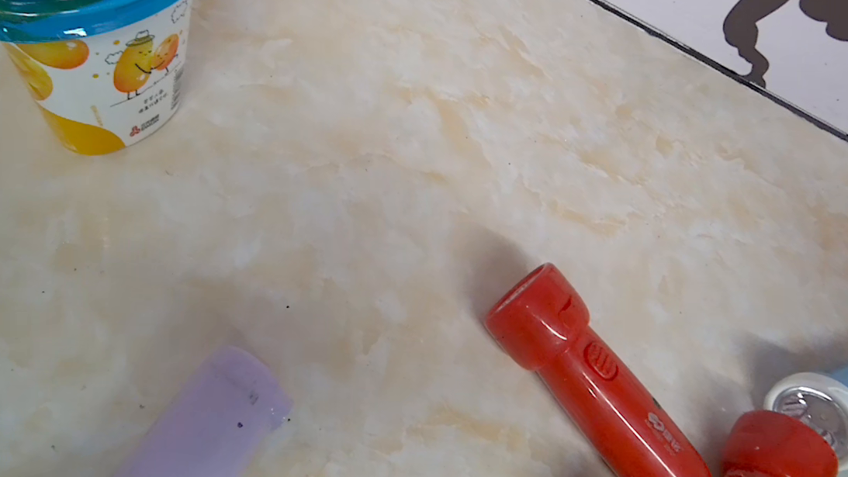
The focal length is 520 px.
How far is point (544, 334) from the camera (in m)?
0.24
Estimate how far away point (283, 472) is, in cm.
21.9
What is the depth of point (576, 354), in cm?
24.4
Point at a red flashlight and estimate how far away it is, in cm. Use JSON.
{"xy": [538, 319], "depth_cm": 24.3}
